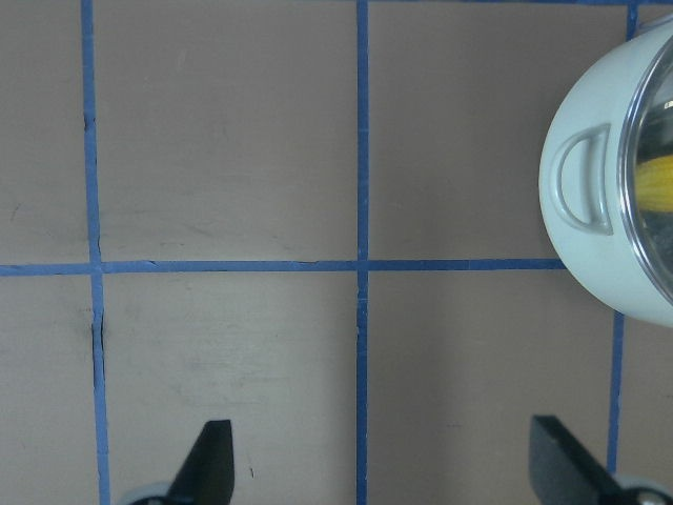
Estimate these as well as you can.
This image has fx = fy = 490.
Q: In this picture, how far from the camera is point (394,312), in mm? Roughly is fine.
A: approx. 447 mm
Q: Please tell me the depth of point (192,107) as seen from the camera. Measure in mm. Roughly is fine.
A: approx. 428 mm
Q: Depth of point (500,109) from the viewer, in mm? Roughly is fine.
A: approx. 435 mm
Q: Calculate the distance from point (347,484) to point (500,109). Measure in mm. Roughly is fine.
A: approx. 372 mm
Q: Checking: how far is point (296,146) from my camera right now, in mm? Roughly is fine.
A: approx. 433 mm
